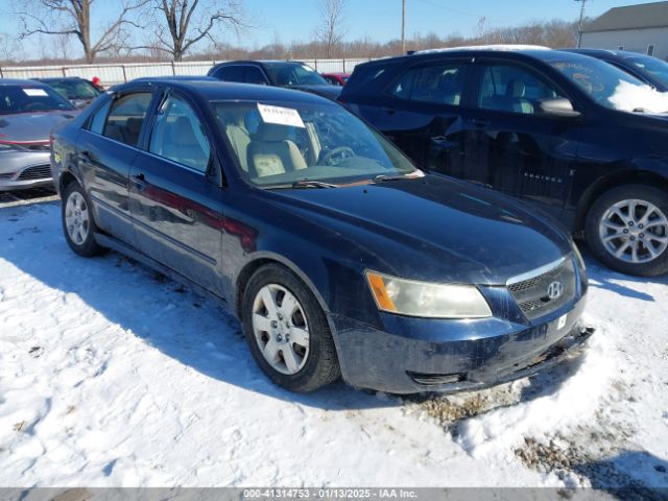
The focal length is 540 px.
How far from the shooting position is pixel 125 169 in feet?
12.7

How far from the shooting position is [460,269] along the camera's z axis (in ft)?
7.99

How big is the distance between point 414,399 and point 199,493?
1.18 metres

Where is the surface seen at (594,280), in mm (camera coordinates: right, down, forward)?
(2105, 240, 4344)

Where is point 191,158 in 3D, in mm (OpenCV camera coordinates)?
(-908, -589, 3426)

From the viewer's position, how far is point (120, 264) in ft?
15.2

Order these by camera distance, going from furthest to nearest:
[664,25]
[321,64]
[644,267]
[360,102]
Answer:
[664,25]
[321,64]
[360,102]
[644,267]

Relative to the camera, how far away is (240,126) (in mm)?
3383

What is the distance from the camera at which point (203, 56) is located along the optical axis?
46062 millimetres

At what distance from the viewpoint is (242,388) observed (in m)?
2.88

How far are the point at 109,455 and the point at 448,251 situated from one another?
1.79 meters

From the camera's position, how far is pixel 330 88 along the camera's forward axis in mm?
9609

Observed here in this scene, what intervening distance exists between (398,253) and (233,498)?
1.25 m

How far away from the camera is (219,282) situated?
3174 mm

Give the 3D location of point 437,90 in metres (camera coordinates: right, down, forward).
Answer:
(1.07, -1.65, 5.54)

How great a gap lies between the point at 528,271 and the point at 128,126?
10.2ft

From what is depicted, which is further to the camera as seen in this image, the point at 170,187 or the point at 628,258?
the point at 628,258

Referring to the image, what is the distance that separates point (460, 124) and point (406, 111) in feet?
2.31

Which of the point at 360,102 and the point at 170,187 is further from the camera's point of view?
the point at 360,102

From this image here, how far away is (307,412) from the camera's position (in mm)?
2707

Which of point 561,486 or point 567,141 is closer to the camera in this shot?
point 561,486

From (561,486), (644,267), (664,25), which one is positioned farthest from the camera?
(664,25)

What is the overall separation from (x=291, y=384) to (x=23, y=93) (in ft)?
24.3
